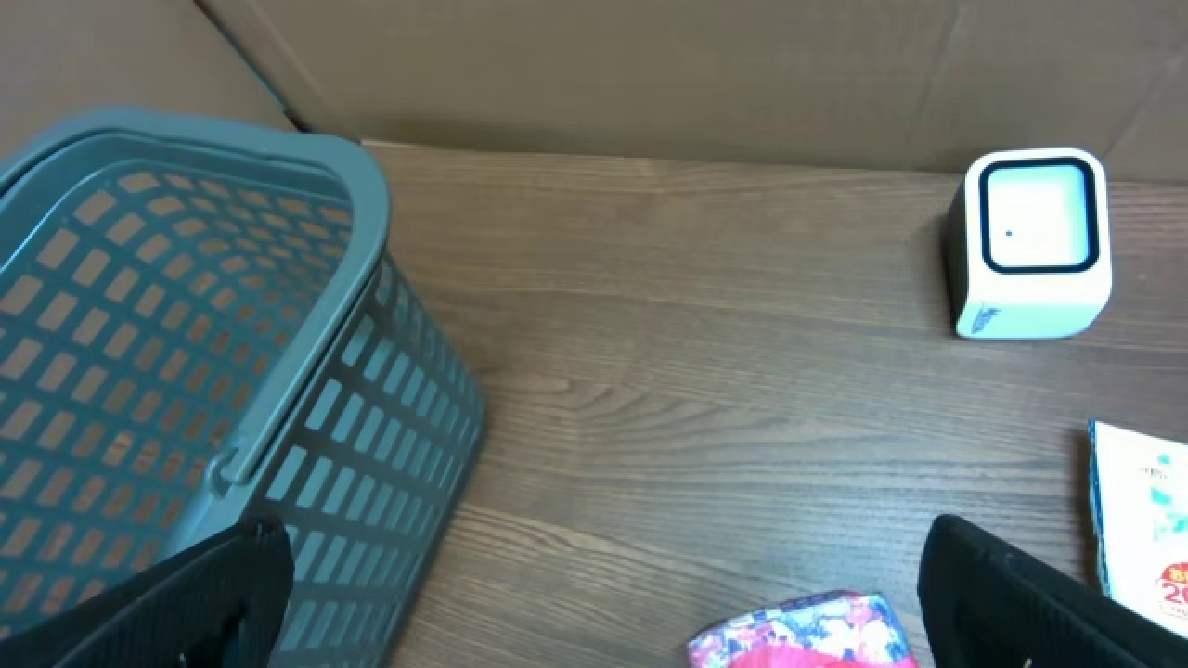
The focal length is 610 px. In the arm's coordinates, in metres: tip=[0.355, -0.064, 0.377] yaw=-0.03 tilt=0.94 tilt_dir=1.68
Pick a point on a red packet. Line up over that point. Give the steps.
Red packet: pixel (836, 629)
Going straight down, the gripper lands at: (690, 621)
Error right in the image: about 0.089 m
Error up in the image: about -0.006 m
Image right, in the arm's axes = (cos(yaw), sin(yaw)) = (cos(-0.03), sin(-0.03)) = (1.000, -0.030)
Image up, in the arm's axes = (-sin(yaw), cos(yaw)) = (0.030, 1.000)
Move = error right * image right + error up * image up = 0.089 * (1.000, -0.030) + (-0.006) * (0.030, 1.000) = (0.089, -0.009) m
Goal = tip + move = (0.355, -0.064) + (0.089, -0.009) = (0.444, -0.073) m
Distance to move = sqrt(0.089^2 + (-0.009)^2) = 0.089 m
Lined up already (within 0.02 m)? 0.089 >= 0.02, so no
